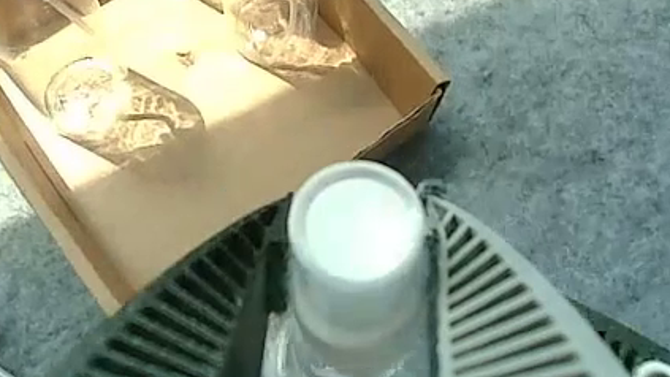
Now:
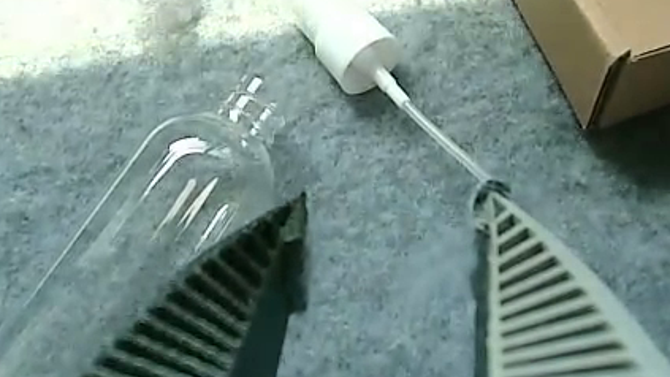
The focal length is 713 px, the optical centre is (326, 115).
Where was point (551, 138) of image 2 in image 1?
hidden
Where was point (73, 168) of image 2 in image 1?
out of view
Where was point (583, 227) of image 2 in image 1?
out of view
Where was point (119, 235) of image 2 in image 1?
out of view
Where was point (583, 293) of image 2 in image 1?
on the gripper
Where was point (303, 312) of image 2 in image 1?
out of view
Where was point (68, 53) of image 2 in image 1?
out of view
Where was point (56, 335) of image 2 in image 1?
out of view
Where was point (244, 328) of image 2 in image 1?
on the gripper
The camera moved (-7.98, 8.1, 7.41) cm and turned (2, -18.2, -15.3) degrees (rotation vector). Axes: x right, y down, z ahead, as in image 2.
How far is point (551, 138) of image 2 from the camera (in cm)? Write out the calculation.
Match in image 1: hidden, so can't triangulate
Estimated depth ≈ 21.5 cm
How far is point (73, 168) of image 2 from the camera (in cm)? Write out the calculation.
Match in image 1: out of view, so can't triangulate
Estimated depth ≈ 23.6 cm
